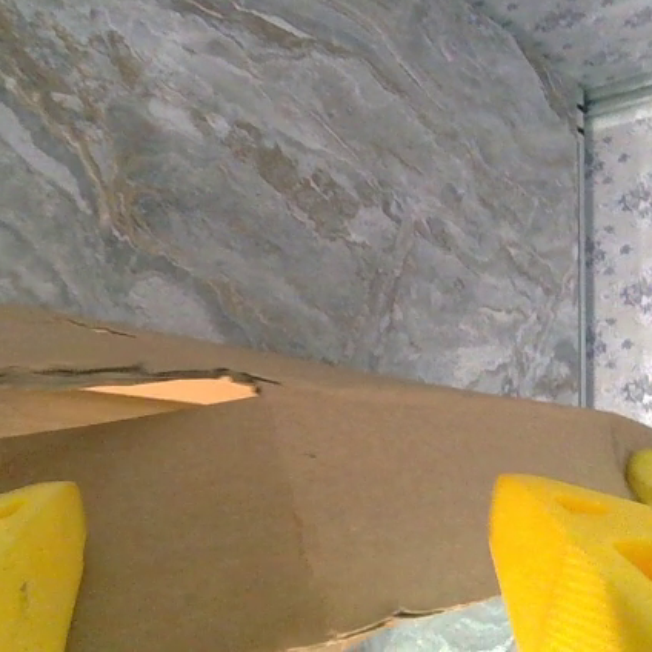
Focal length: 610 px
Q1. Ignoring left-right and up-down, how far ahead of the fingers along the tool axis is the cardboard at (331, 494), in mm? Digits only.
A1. 19

